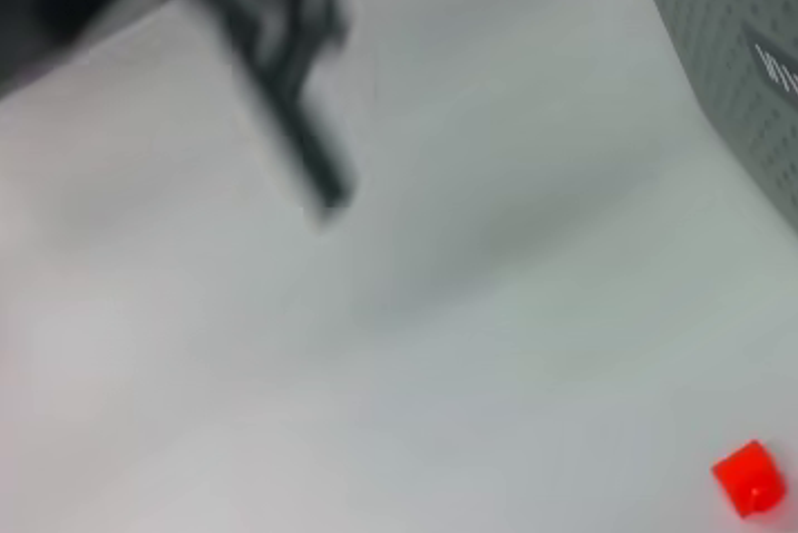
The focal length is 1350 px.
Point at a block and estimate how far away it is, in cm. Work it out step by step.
Pixel: (747, 482)
Opposite edges: (733, 451), (771, 509)
Size in pixels = sqrt((771 - 733)**2 + (509 - 451)**2) = 69 px
Physical size ~ 1.8 cm
Distance = focal length * physical size / size in pixels = 1350 * 1.8 / 69 = 35.2 cm
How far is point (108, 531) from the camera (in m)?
0.476
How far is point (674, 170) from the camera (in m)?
0.487
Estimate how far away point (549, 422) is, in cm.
42.7
